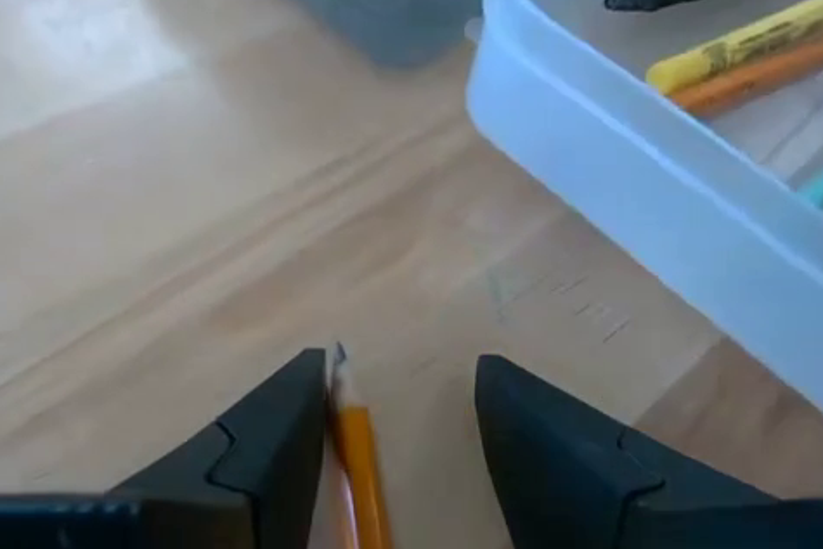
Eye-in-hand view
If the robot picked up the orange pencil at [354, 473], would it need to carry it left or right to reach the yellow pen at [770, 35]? Right.
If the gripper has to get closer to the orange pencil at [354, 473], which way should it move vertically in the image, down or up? Down.
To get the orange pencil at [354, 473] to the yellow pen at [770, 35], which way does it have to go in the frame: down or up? Up.
